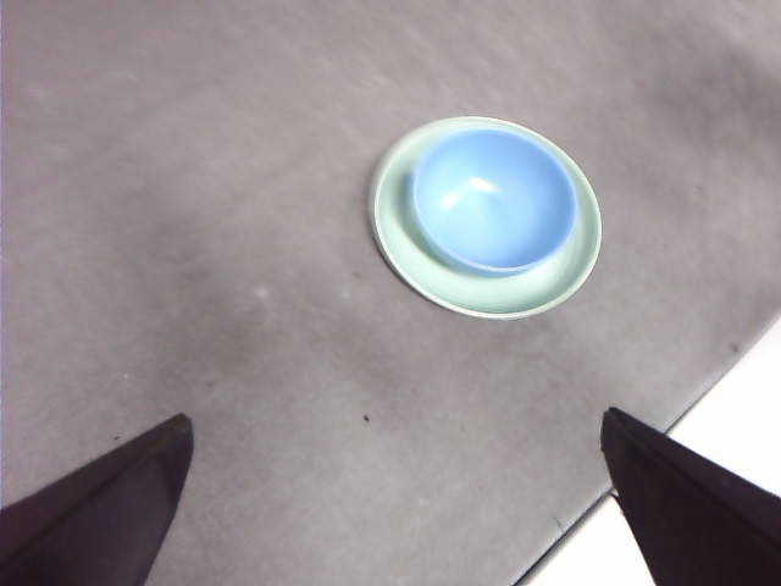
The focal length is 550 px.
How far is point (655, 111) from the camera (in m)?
0.58
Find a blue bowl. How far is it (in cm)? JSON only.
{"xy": [494, 206], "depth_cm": 50.7}
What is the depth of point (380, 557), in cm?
38.9
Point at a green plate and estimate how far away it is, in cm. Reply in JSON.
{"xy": [538, 289], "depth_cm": 48.2}
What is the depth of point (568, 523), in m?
0.41
